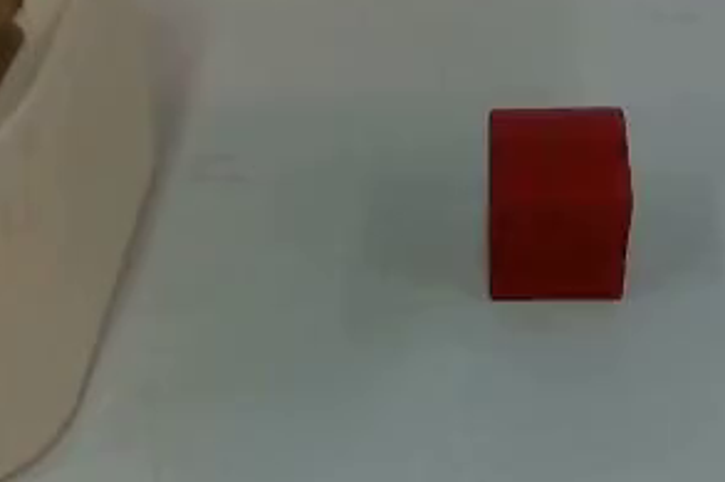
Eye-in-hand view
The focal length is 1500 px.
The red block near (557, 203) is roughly 50 mm across.
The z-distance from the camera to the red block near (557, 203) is 521 mm.
